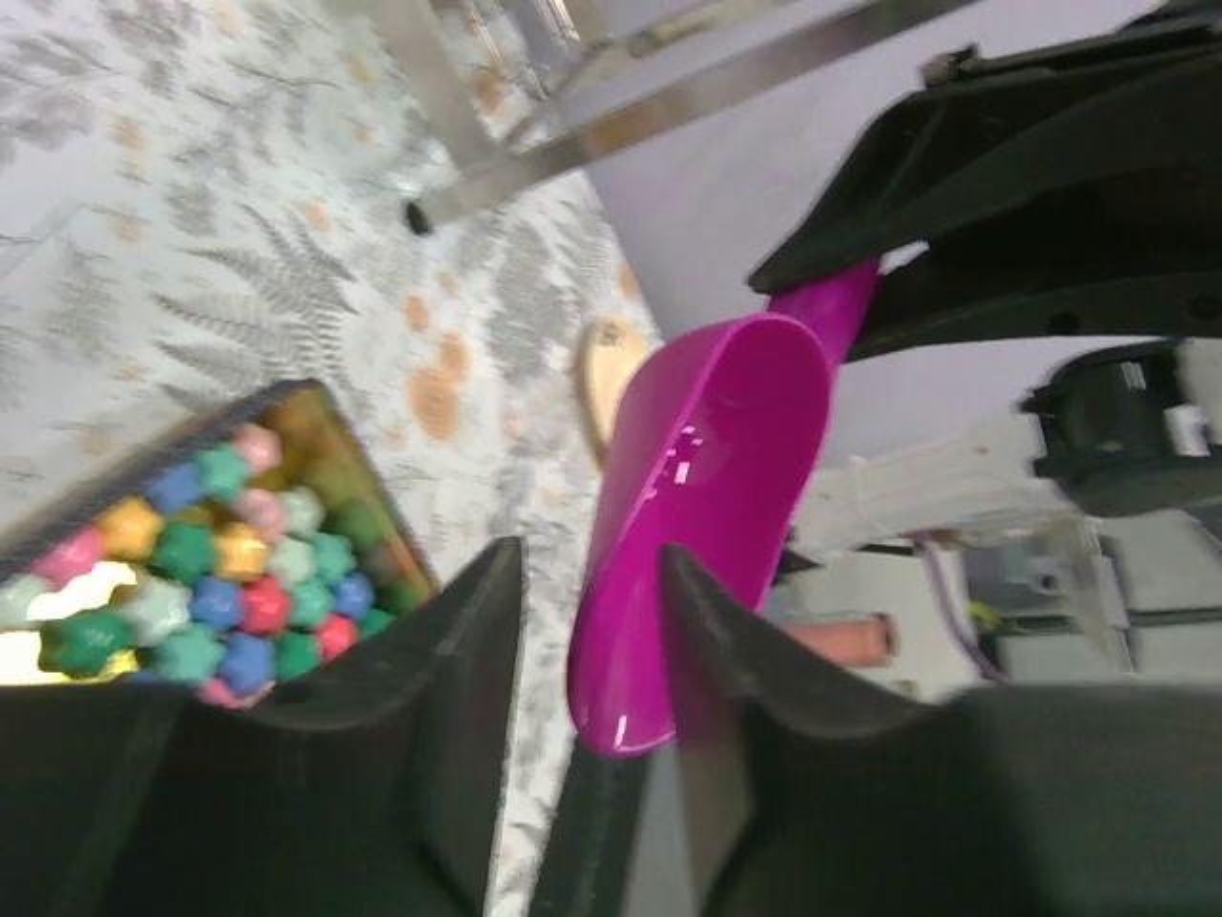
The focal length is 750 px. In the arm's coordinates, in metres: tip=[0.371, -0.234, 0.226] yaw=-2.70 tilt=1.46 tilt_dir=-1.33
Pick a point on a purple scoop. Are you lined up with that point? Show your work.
Purple scoop: at (722, 411)
Where the gripper would land if lowered vertically: (589, 555)
Gap right in the picture ≈ 0.048 m
Gap up in the picture ≈ 0.054 m
Picture right, in the arm's axes = (cos(yaw), sin(yaw)) = (cos(-2.70), sin(-2.70)) = (-0.904, -0.427)
Picture up, in the arm's axes = (-sin(yaw), cos(yaw)) = (0.427, -0.904)
Move = gap right × picture right + gap up × picture up = 0.048 × (-0.904, -0.427) + 0.054 × (0.427, -0.904) = (-0.020, -0.069) m
Target = tip + move = (0.371, -0.234) + (-0.020, -0.069) = (0.351, -0.303) m
Length of the move = √((-0.020)² + (-0.069)²) = 0.072 m
Lined up (within 0.02 m)? 0.072 ≥ 0.02, so no
